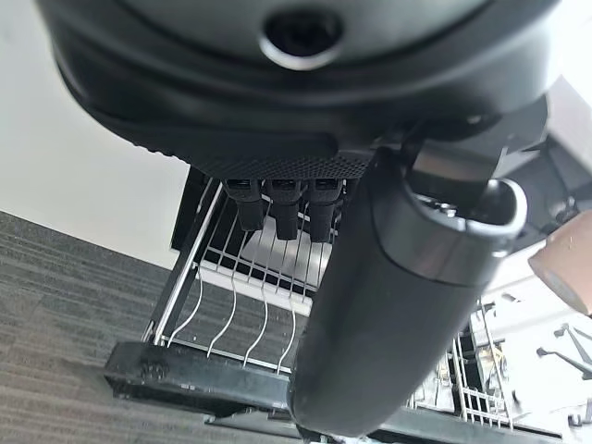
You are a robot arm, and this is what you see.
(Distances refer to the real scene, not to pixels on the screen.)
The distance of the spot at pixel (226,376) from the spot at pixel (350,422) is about 15cm.
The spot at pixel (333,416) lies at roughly 9cm from the camera.
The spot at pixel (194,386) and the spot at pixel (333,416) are 15cm apart.
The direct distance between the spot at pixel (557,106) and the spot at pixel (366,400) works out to 43cm.
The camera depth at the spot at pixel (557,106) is 33cm.
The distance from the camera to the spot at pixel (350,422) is 9cm.
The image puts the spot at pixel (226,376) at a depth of 21cm.
